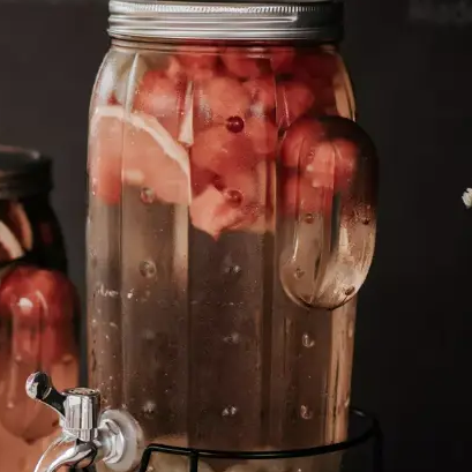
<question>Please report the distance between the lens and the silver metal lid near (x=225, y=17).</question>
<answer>about 1.31 m</answer>
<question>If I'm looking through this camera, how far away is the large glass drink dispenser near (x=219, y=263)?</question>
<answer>about 1.31 m</answer>
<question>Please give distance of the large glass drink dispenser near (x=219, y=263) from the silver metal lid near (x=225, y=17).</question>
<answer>about 0.13 m</answer>
